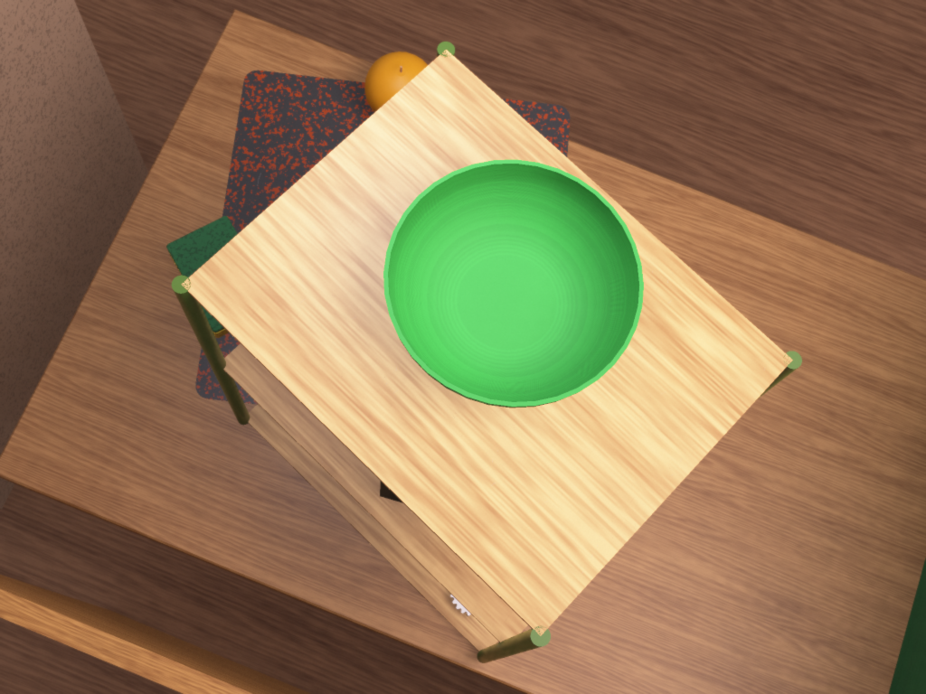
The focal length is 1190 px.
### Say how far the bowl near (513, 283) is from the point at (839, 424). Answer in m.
about 0.58 meters

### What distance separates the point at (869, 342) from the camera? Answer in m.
about 1.31 meters

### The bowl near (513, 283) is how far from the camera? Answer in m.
about 0.84 meters

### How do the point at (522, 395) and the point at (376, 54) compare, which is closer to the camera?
the point at (522, 395)

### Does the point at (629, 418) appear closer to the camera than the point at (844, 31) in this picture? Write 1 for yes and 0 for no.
1

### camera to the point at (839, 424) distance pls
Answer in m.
about 1.28 meters

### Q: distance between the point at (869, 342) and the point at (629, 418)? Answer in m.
about 0.58 meters

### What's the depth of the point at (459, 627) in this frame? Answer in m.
about 1.18 meters

